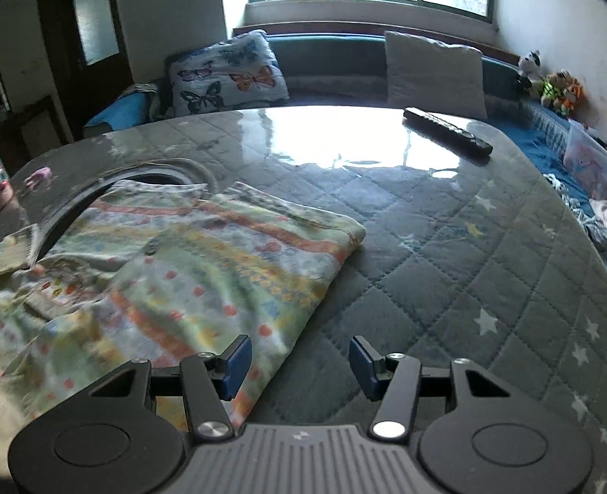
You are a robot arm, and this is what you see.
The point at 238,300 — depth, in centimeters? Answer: 19.8 cm
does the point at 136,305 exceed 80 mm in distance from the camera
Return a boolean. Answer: true
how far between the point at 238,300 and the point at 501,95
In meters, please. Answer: 1.974 m
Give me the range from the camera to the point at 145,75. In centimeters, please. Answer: 167.1 cm
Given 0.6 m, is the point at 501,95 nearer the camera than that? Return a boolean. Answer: false
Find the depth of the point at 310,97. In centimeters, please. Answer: 153.1 cm
